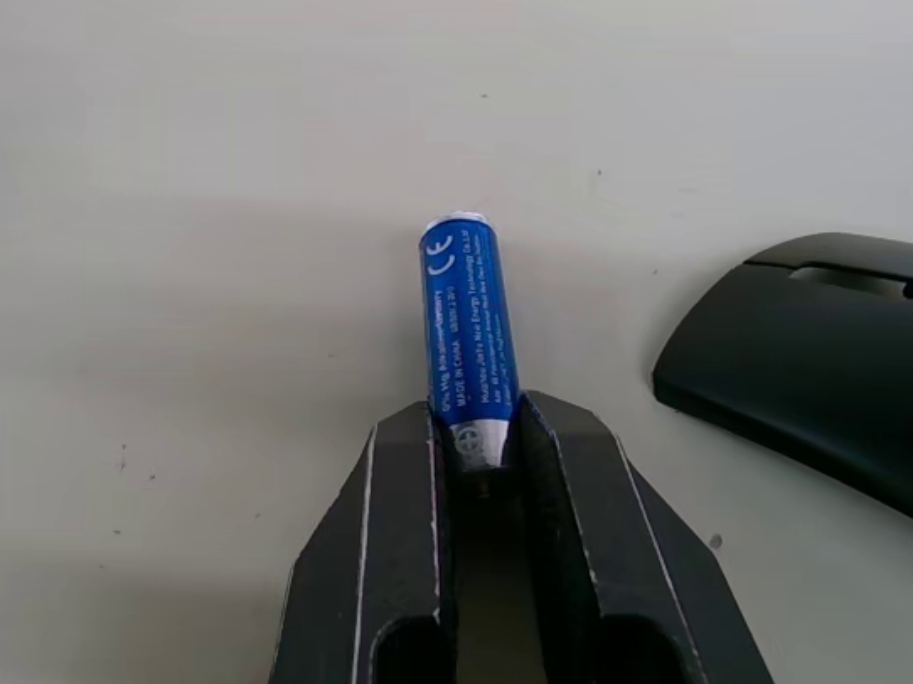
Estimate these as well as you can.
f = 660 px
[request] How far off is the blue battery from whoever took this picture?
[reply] 10 centimeters.
